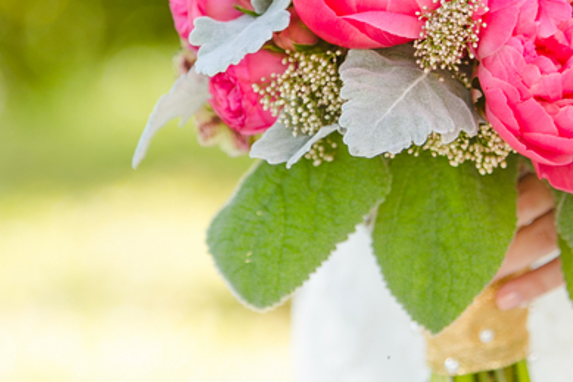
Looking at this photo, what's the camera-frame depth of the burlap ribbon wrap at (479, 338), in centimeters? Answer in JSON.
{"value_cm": 70.0}
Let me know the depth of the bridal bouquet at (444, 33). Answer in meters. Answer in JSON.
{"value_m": 0.574}
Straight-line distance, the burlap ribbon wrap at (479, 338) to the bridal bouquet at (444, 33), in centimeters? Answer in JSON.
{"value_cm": 19.1}
